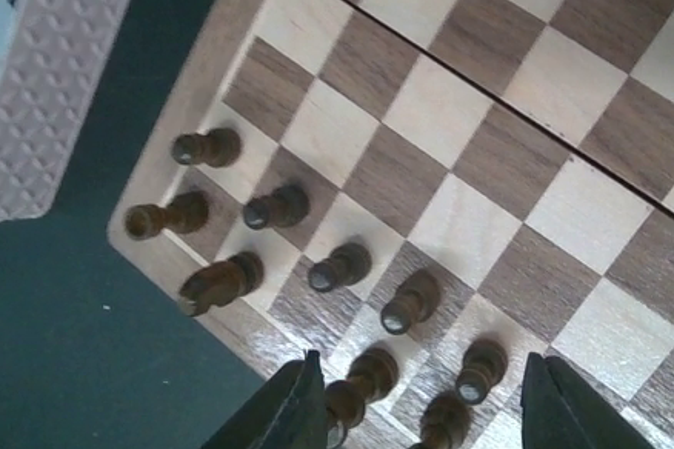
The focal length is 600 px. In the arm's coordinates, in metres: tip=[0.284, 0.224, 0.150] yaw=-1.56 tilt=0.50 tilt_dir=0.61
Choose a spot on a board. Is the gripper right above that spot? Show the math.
Board: pixel (560, 254)
Spot straight below the gripper: (521, 263)
Offset right in the picture ~ 0.013 m
Offset up in the picture ~ 0.004 m
Picture right, in the arm's axes = (cos(yaw), sin(yaw)) = (cos(-1.56), sin(-1.56)) = (0.011, -1.000)
Picture up, in the arm's axes = (-sin(yaw), cos(yaw)) = (1.000, 0.011)
Move = offset right * picture right + offset up * picture up = 0.013 * (0.011, -1.000) + 0.004 * (1.000, 0.011) = (0.004, -0.013) m
Goal = tip + move = (0.284, 0.224) + (0.004, -0.013) = (0.288, 0.211) m
Length of the move = sqrt(0.004**2 + (-0.013)**2) = 0.014 m
Lined up (within 0.02 m)? 0.014 < 0.02, so yes
